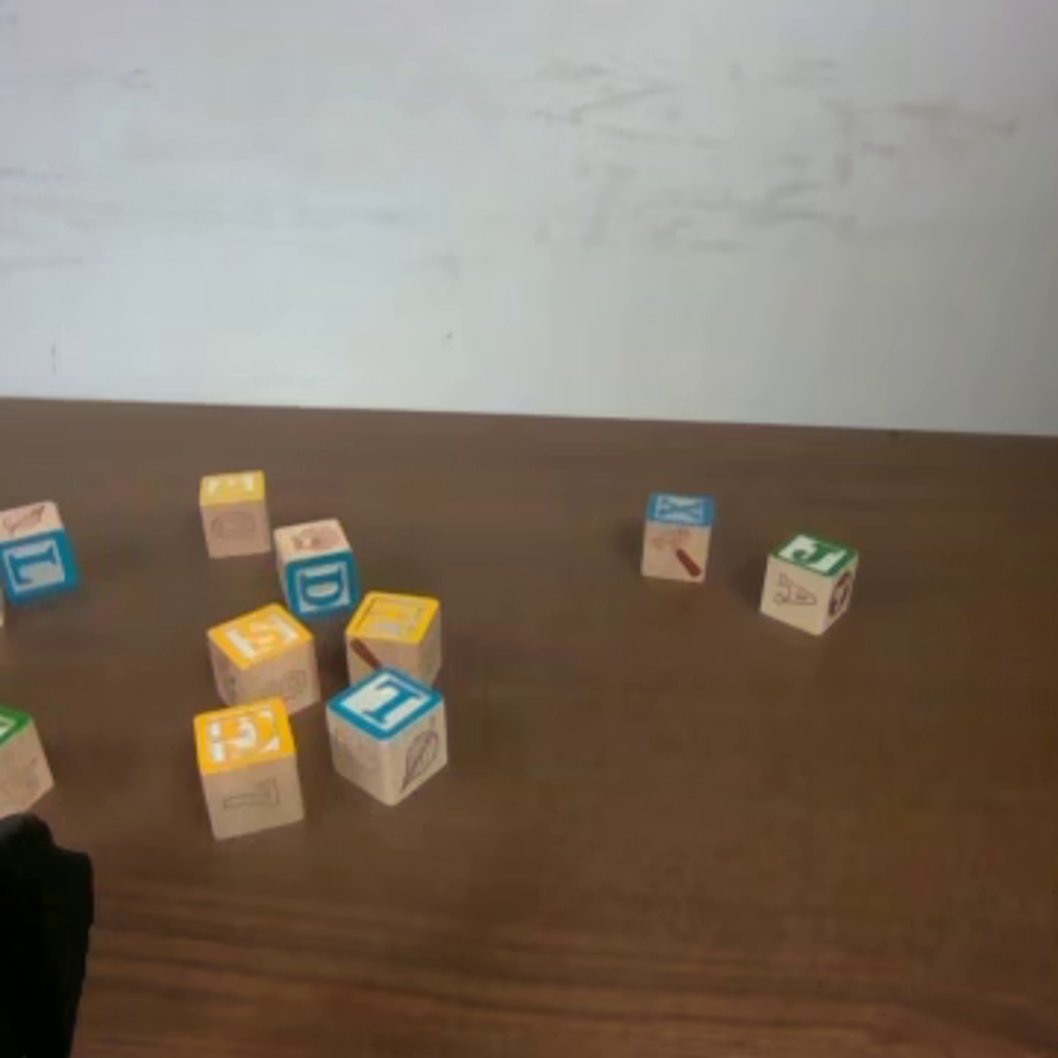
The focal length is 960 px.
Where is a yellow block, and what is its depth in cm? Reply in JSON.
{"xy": [245, 736], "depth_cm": 31.7}
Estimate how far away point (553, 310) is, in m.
0.59
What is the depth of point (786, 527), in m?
0.51
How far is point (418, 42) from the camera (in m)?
0.52
